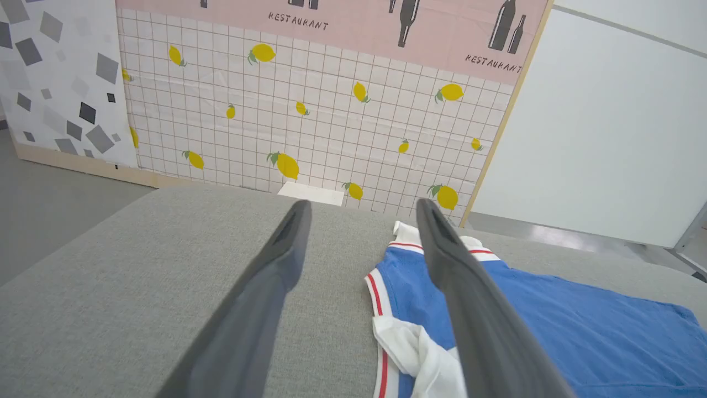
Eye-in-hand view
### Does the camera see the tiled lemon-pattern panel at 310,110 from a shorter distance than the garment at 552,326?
No

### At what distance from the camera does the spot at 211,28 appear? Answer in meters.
0.794 m

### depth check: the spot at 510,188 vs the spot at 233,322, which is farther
The spot at 510,188

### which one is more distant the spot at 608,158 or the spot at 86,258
The spot at 608,158

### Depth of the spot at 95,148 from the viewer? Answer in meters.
1.015 m

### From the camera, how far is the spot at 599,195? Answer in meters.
1.136 m

